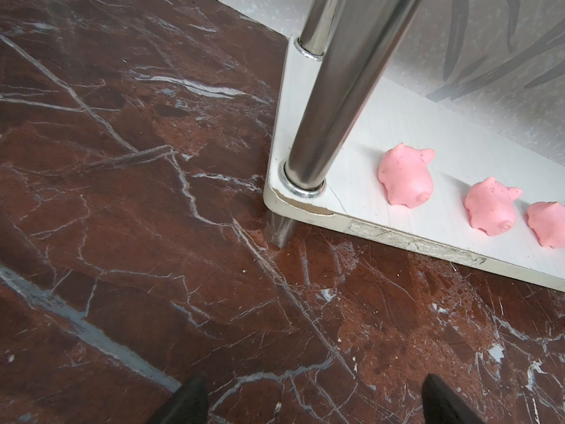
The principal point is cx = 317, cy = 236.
**Question:** Suppose the fingertips of the gripper sit at the origin. Along the camera axes, x right, y up, z backward, where is the pale pink pig-shaped toy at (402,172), in mm?
**Answer:** (57, 91, -83)

**Question:** Estimate the pig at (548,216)'s position minus the fingertip point, component-wise along the camera axes x right, y up, z backward, in mm.
**Answer:** (207, 69, -146)

